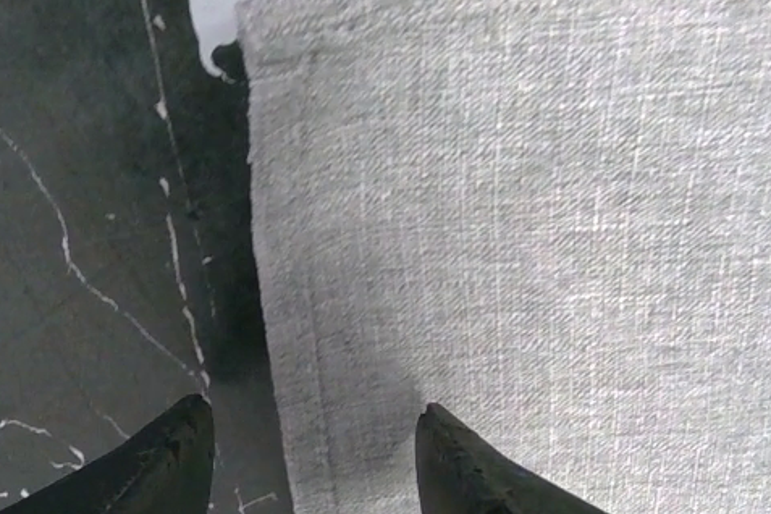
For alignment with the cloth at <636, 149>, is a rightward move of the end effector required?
yes
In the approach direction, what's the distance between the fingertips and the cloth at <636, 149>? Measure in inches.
1.0 inches
